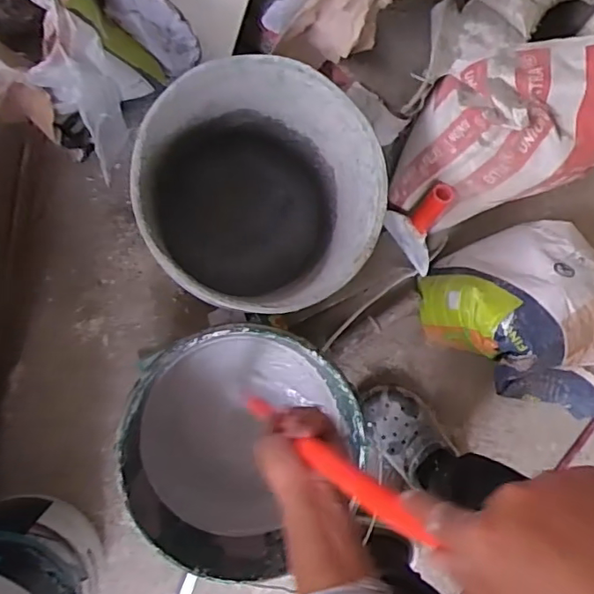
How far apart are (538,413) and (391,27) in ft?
2.46

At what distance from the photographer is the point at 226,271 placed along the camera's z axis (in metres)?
0.91

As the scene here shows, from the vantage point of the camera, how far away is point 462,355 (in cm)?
105.3

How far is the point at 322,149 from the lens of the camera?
83.3 cm

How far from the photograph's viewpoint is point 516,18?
27.28 inches

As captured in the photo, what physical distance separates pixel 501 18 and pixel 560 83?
0.14 meters

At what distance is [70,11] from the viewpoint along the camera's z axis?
687 millimetres

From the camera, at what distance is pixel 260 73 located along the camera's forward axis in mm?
703

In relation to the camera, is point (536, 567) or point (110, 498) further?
point (110, 498)

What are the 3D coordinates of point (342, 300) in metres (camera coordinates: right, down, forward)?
(0.083, 0.007, 1.013)

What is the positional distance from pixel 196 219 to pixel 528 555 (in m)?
0.66

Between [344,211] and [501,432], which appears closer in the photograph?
[344,211]

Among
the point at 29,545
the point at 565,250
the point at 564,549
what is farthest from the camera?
the point at 565,250

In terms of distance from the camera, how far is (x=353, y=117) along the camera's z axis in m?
0.70

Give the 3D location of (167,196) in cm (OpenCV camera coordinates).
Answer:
(-17.1, -13.2, 73.1)

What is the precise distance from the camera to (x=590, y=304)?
2.731 ft

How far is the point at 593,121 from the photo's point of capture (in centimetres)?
65.2

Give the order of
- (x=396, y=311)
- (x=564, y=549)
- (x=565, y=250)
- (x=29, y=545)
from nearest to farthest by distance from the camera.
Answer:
(x=564, y=549) < (x=29, y=545) < (x=565, y=250) < (x=396, y=311)

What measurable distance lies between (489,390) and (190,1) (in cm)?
84.6

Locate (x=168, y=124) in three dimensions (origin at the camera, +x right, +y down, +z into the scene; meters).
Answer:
(-0.160, -0.216, 0.693)

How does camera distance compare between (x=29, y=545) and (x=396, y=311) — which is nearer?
(x=29, y=545)

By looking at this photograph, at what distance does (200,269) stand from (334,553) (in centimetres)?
50.9

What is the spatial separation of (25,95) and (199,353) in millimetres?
437
